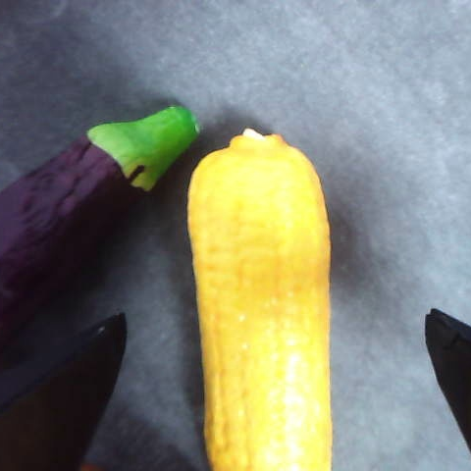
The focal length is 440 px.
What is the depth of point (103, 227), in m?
0.143
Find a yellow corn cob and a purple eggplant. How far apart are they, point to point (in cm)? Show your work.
Yellow corn cob: at (262, 304), depth ~ 12.6 cm
Purple eggplant: at (44, 227), depth ~ 13.3 cm
Gap across the image ~ 6.8 cm
Depth gap = 13.3 - 12.6 = 0.7 cm
Straight-line distance = sqrt(gap across the image**2 + depth gap**2) = sqrt(6.8**2 + 0.7**2) = 6.8 cm
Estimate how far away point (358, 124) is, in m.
0.166
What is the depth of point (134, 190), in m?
0.145
